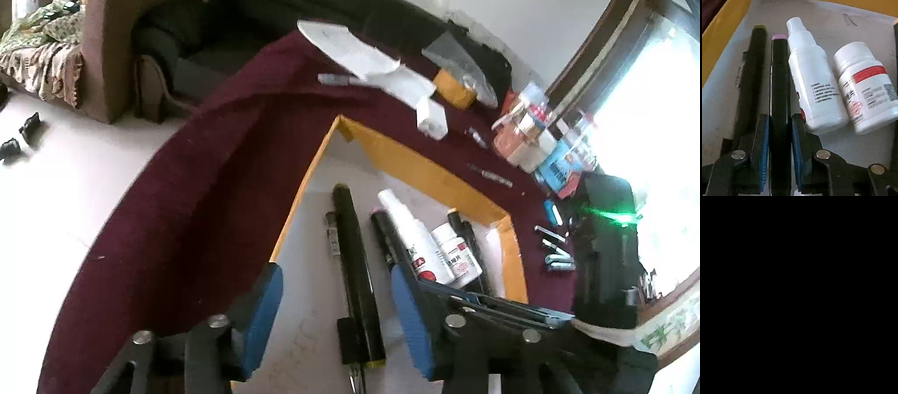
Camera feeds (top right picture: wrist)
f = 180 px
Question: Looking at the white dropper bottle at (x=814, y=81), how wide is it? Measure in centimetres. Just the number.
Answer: 2.5

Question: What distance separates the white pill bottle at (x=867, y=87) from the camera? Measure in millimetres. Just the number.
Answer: 93

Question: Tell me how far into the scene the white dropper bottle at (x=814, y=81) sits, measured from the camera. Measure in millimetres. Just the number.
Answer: 109

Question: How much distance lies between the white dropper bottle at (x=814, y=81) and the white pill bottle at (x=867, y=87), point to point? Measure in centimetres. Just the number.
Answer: 3.3

